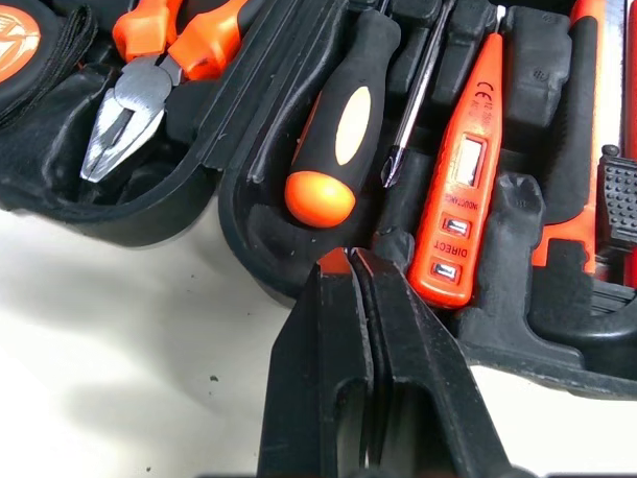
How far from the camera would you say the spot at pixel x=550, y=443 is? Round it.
10 cm.
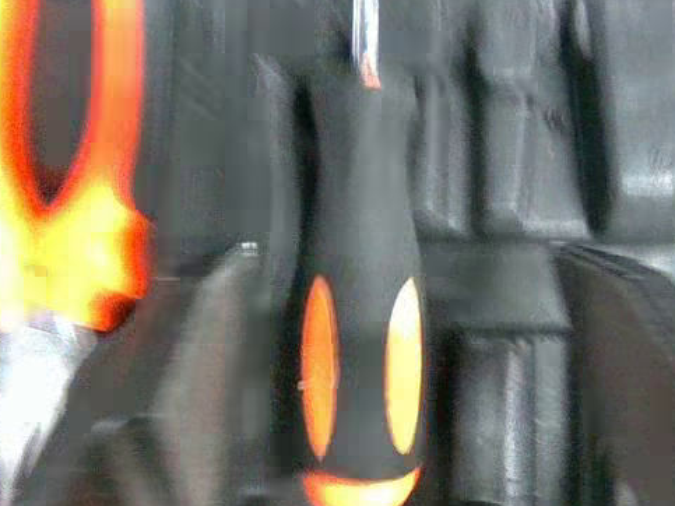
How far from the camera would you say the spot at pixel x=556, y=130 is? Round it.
13 cm.
